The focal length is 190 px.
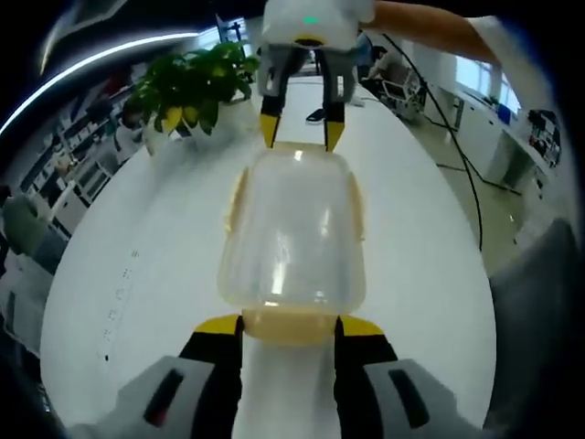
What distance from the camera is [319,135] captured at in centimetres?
44.4

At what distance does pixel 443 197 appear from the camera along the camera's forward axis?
0.27 metres

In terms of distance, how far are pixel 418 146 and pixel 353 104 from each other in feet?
1.17

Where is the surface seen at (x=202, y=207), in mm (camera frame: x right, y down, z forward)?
(-161, -36, 329)

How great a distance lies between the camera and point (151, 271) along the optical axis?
25.3 centimetres

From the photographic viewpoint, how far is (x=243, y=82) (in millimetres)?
395

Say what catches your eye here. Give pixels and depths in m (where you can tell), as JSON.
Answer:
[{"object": "clear plastic food container", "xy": [292, 229]}, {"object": "potted green plant", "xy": [186, 87], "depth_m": 0.289}, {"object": "white table", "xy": [136, 256], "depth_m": 0.278}]

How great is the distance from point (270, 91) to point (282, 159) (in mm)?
76

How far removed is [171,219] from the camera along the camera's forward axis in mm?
322

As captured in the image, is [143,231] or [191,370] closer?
[191,370]

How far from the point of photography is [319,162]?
179mm

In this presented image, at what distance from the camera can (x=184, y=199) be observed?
354mm

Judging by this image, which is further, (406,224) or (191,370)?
(406,224)

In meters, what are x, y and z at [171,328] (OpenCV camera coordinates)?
(-0.156, 0.135, 0.193)

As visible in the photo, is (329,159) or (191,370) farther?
(329,159)

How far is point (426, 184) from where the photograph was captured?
0.965ft

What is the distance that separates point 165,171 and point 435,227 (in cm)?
64.9

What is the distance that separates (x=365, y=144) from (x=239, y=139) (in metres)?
0.33
